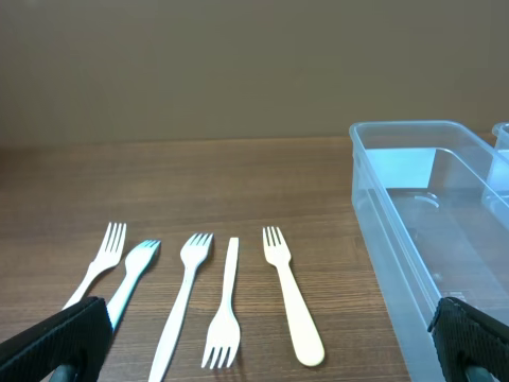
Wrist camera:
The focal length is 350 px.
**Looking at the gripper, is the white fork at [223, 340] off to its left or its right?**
Easy: left.

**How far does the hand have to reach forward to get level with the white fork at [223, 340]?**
12.5cm.

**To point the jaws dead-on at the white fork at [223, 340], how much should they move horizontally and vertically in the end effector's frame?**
The gripper should go 4.1cm left and 15.6cm down.

